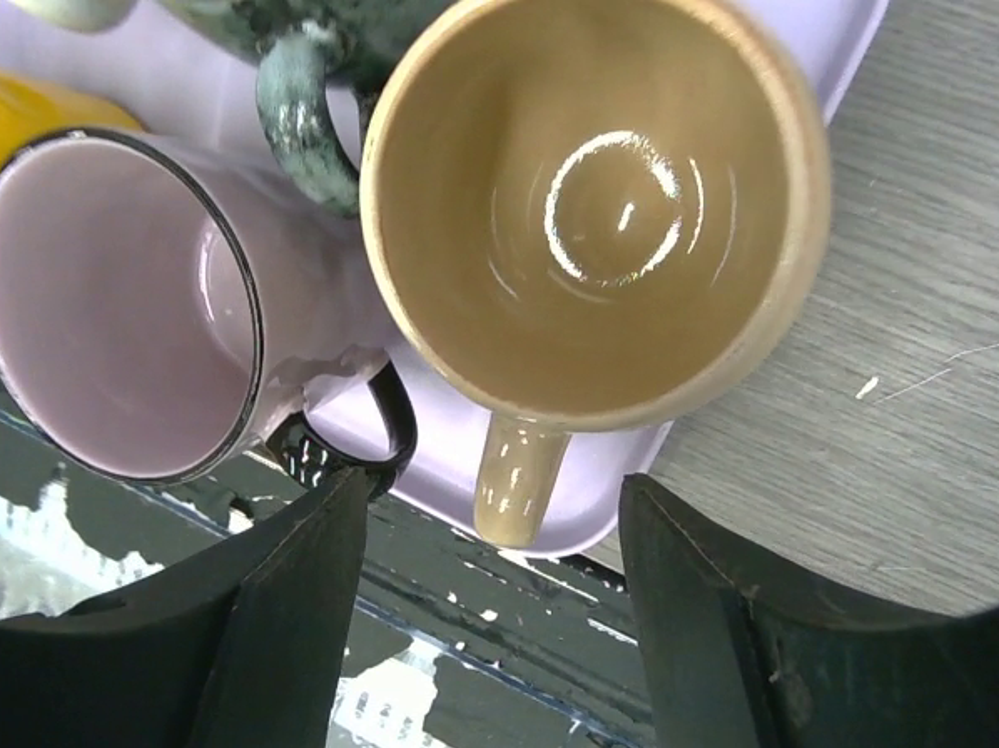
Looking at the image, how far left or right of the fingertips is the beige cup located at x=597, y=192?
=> 3.0 cm right
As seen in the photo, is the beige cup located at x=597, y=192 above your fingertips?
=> Yes
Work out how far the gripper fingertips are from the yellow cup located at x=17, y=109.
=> Approximately 19.2 cm
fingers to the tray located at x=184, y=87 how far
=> Approximately 19.4 cm
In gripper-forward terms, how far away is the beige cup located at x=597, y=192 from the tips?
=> Approximately 8.7 cm
